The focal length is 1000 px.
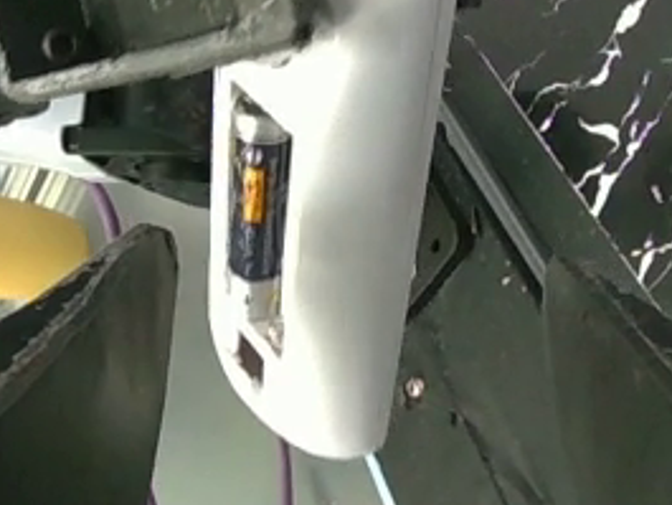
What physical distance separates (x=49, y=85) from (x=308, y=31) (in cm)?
6.4

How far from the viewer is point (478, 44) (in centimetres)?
45.8

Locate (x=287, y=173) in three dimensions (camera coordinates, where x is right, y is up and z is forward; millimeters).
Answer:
(-8, 13, 156)

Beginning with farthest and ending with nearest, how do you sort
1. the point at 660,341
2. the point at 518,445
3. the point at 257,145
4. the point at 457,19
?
1. the point at 457,19
2. the point at 518,445
3. the point at 257,145
4. the point at 660,341

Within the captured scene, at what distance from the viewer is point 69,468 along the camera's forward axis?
0.10m

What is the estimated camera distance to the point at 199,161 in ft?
1.38

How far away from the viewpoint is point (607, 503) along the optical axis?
111 millimetres

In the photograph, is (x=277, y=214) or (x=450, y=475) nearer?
(x=277, y=214)

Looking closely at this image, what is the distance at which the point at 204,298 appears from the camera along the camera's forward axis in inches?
25.18

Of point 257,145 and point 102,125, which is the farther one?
point 102,125

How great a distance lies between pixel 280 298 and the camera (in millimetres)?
170

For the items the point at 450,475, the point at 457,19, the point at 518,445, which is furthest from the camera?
the point at 457,19

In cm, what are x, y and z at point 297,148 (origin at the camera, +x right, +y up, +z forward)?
(-0.6, 1.5, 14.7)

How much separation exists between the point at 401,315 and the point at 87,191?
2.277 feet

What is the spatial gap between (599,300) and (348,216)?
0.04m

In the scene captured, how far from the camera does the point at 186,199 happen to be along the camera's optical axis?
1.480 ft

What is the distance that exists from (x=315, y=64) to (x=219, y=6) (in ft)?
0.05

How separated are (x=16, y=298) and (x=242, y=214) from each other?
670 millimetres

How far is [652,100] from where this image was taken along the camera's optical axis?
373mm

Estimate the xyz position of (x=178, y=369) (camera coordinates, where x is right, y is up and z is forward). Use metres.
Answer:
(-0.101, -0.074, 0.656)

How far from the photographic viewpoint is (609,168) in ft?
1.27

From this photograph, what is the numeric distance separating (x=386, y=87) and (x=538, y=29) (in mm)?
313
